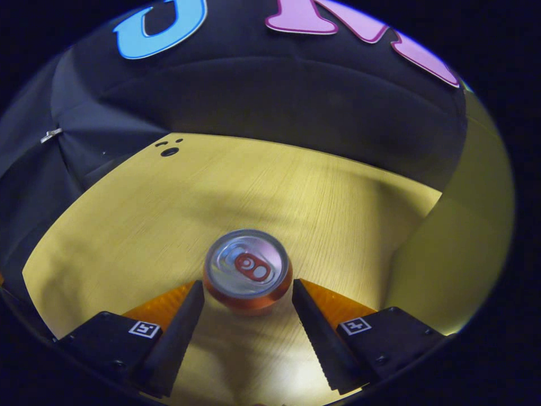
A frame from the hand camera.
Please tell me the depth of the orange pop can near x=248, y=270 as seen from the camera. Answer: Roughly 0.096 metres.
Report the point-to-point distance between the wooden table near x=127, y=235 and the orange pop can near x=248, y=270. Answer: Roughly 0.255 metres.
How far is the wooden table near x=127, y=235 from me, looking through this camera? Answer: Roughly 0.224 metres.
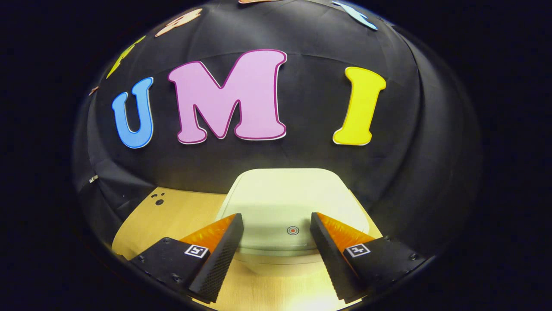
Please tell me the depth of the pale green flat plastic lid near x=293, y=198 as seen from the camera. Answer: Roughly 0.200 metres.
Report the point-to-point distance between the surface at x=371, y=182 and the pale green flat plastic lid near x=293, y=198. Answer: Roughly 0.537 metres.
How far is the surface at x=245, y=228 from me, looking through this camera? Answer: Roughly 0.144 metres.
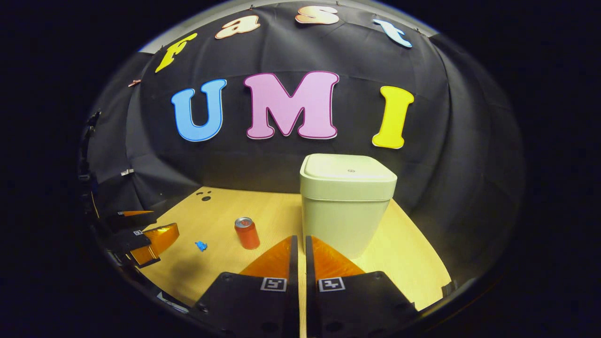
Please tell me the depth of the bin near x=345, y=211 as seen from the camera. Answer: Roughly 0.284 metres.
Report the point-to-point distance between the bin near x=345, y=211 and the surface at x=292, y=103. Answer: Roughly 0.443 metres.
How far is the paper near x=201, y=246 from me, looking through this camera? Answer: Roughly 0.371 metres.
